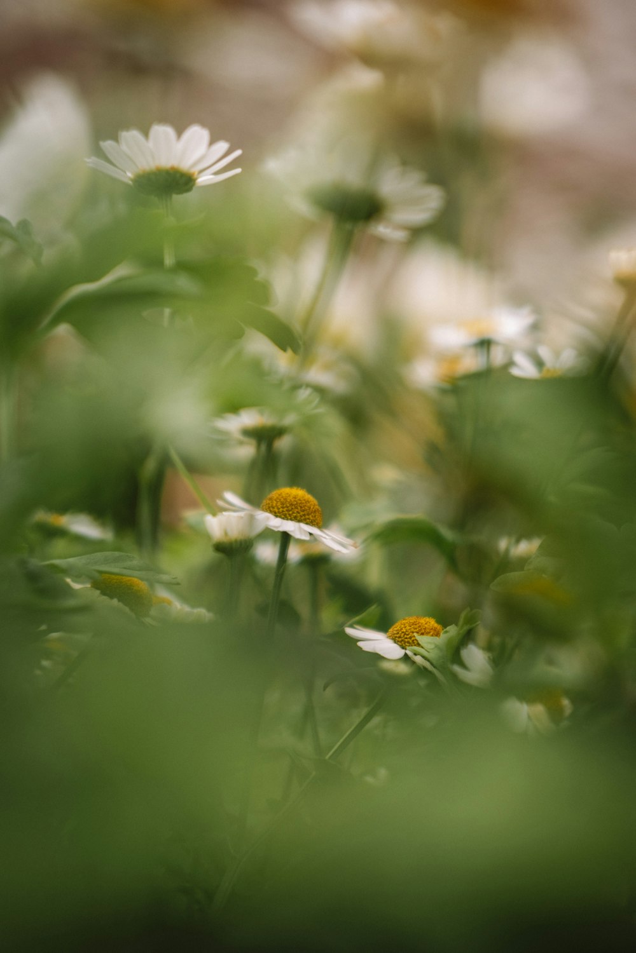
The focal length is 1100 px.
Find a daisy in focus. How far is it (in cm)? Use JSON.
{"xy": [166, 159], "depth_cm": 17.8}
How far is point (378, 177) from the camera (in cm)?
22.8
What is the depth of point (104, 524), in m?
0.219
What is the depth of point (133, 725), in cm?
10.1
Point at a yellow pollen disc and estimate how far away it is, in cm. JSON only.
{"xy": [294, 506], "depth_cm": 17.5}
